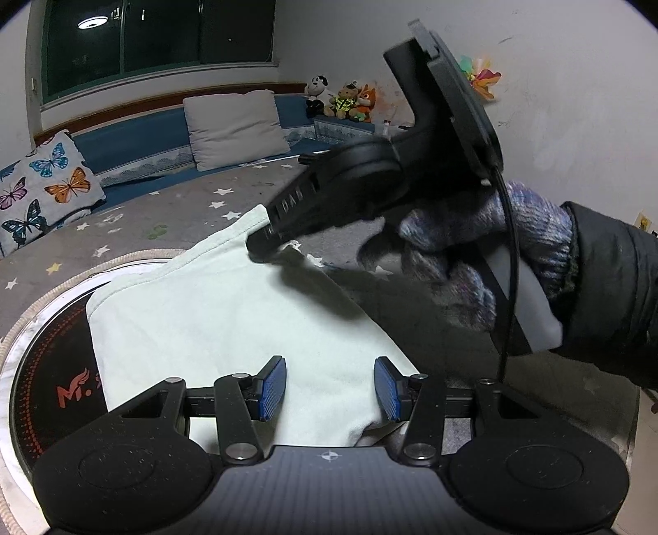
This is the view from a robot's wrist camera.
Assess if the pale green garment at (x=230, y=325) is at a larger distance from the camera than the spot at pixel (x=565, y=179). Return a boolean. -> False
Assess if the spot at pixel (x=111, y=230) is at a larger distance from the camera than the spot at pixel (x=202, y=139). Return a boolean. -> False
Assess if the spot at pixel (x=378, y=63) is at a larger distance from the camera than the spot at pixel (x=525, y=496). Return a boolean. -> True
Assess if the spot at pixel (x=430, y=415) is at a larger distance from the camera than the spot at pixel (x=78, y=307). Return a boolean. -> False
how far apart the spot at pixel (x=78, y=307) and the pale green garment at (x=230, y=325)
In cm, please. -> They're about 18.7 centimetres apart.
